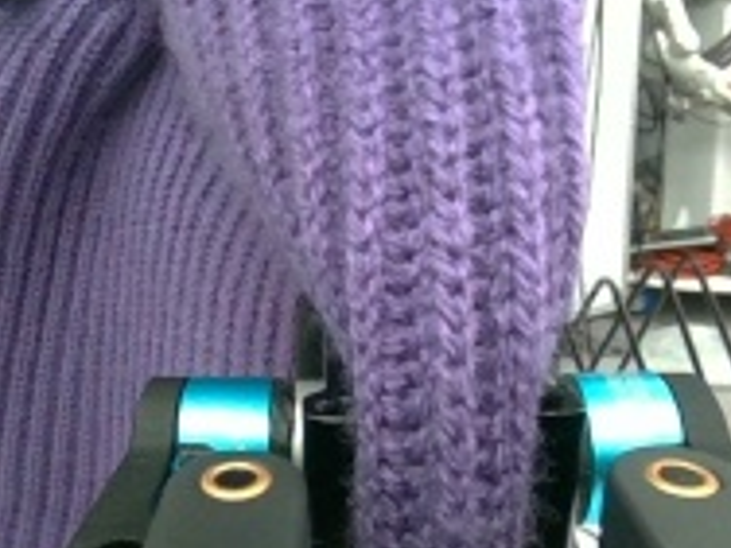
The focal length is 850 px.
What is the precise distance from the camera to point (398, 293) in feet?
0.276

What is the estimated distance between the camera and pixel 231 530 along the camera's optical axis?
65 mm

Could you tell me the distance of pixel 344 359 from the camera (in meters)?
0.090

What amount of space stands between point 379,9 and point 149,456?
0.050 metres

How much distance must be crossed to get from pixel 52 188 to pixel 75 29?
33 mm

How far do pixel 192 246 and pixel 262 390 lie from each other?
67 millimetres

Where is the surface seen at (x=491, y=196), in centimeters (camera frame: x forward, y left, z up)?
(8.4, -1.2, 0.7)

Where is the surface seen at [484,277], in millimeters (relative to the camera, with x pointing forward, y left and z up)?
(84, -11, 0)

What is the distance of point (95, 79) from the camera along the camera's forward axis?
17.4 centimetres

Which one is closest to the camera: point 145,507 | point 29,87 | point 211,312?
point 145,507

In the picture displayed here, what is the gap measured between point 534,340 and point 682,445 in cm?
1.8

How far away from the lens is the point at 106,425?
16.8 centimetres

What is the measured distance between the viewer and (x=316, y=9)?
0.285ft

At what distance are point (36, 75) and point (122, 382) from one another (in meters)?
0.065

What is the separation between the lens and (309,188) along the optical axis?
0.086 meters

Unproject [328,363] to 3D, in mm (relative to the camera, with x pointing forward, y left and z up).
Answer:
(95, 4, -10)

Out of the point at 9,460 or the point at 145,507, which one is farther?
the point at 9,460

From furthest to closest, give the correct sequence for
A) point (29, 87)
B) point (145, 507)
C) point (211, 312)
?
1. point (29, 87)
2. point (211, 312)
3. point (145, 507)

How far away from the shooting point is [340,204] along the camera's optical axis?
86 mm

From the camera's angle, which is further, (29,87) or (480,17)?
(29,87)

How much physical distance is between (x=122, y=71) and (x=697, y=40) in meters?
2.769

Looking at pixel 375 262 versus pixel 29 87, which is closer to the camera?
pixel 375 262

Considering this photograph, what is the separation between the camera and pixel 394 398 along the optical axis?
0.276 feet
